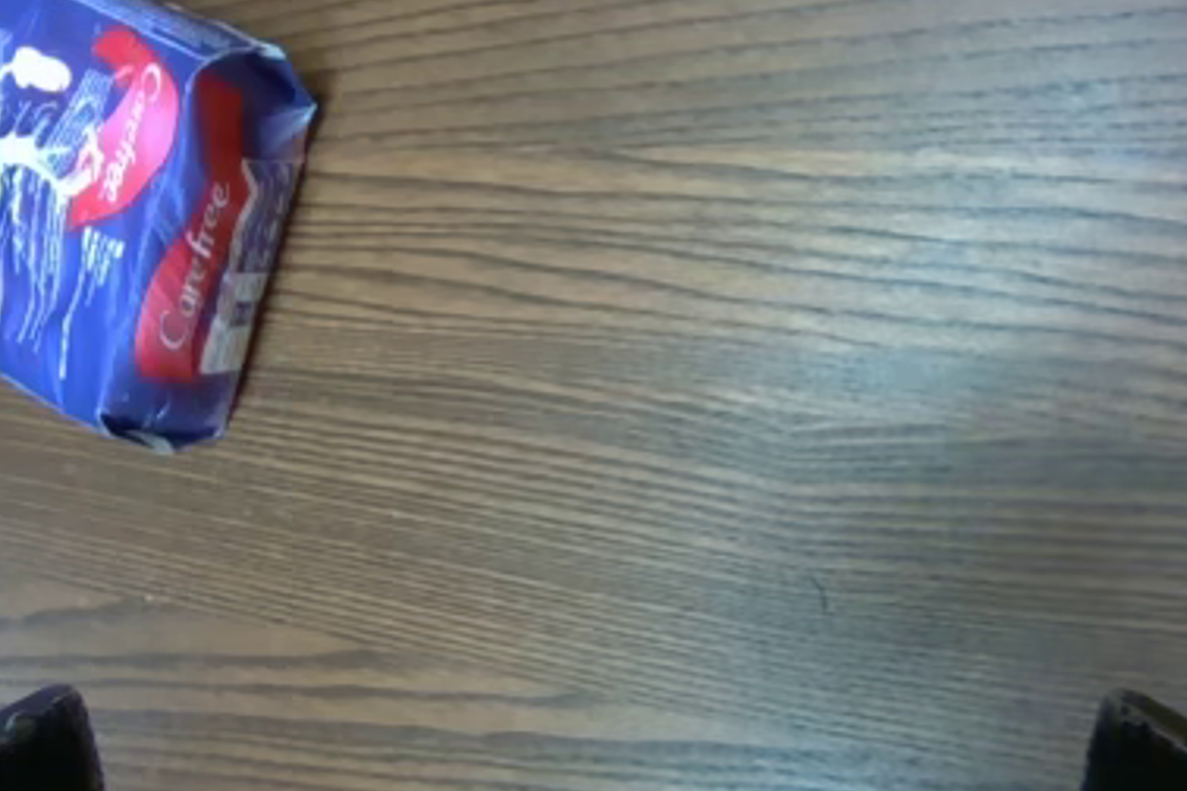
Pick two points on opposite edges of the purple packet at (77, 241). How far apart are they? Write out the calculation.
Actual size ~ 12.5 cm
Endpoints: (33, 394), (148, 0)
Apparent size = sqrt((148 - 33)**2 + (394 - 0)**2) = 410 px
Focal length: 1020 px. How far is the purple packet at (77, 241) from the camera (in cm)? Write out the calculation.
Depth = focal length * actual size / apparent size = 1020 * 12.5 / 410 = 31.1 cm
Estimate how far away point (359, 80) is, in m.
0.333
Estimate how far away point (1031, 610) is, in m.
0.263
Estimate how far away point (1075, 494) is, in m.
0.258
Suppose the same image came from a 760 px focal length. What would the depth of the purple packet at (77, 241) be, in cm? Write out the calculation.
Depth = focal length * actual size / apparent size = 760 * 12.5 / 410 = 23.2 cm
